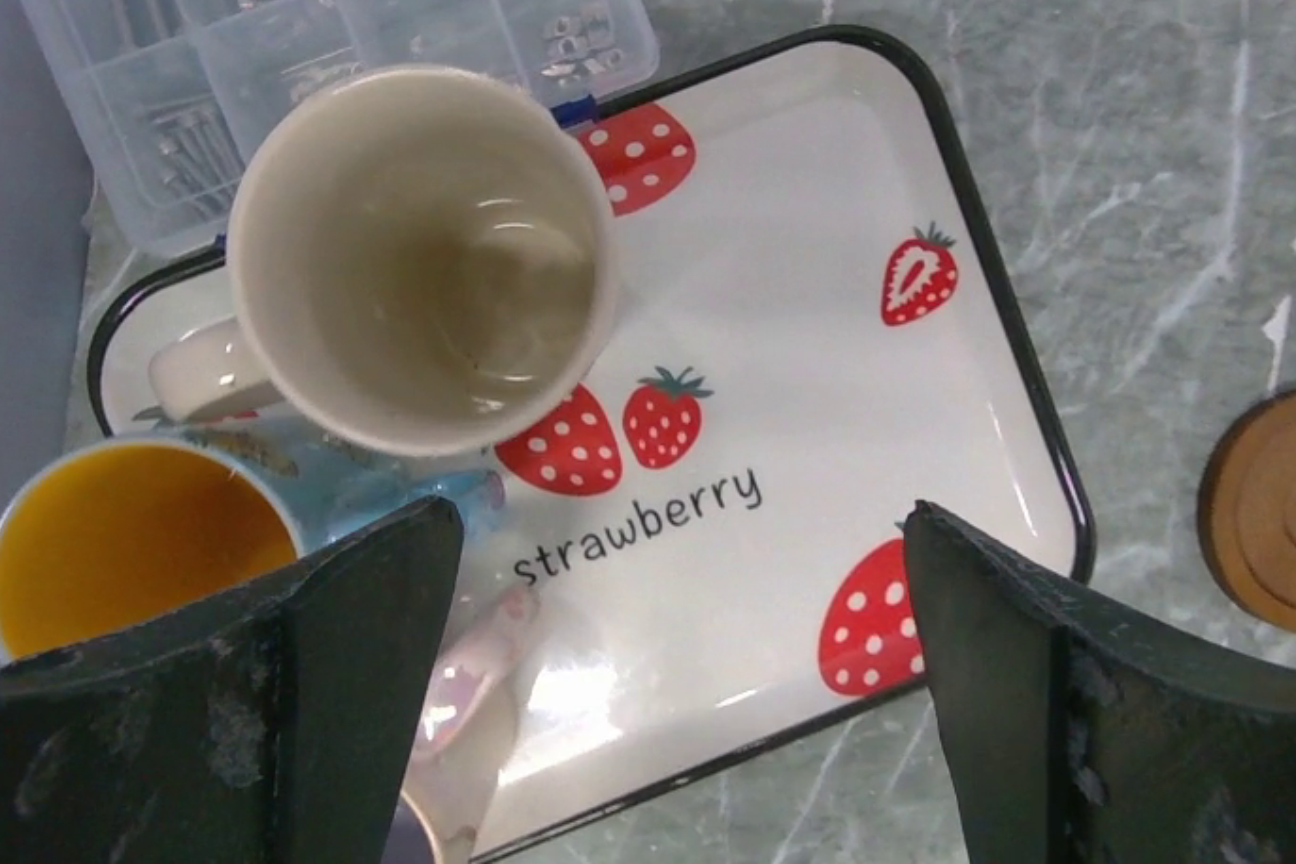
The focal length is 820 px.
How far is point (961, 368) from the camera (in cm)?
34.5
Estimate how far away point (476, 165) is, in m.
0.250
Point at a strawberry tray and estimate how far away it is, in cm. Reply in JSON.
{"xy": [815, 387], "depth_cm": 34.2}
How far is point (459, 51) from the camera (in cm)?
29.0
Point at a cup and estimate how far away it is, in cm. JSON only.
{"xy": [421, 265], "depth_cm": 28.7}
